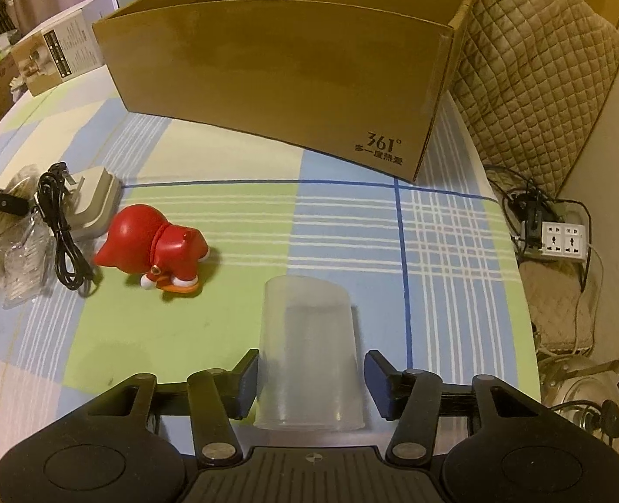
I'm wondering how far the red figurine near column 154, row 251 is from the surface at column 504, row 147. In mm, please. 703
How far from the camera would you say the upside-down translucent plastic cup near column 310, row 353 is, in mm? 136
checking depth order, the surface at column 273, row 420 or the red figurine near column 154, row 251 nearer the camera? surface at column 273, row 420
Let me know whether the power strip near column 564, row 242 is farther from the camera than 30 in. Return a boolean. false
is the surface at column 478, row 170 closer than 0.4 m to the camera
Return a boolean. true
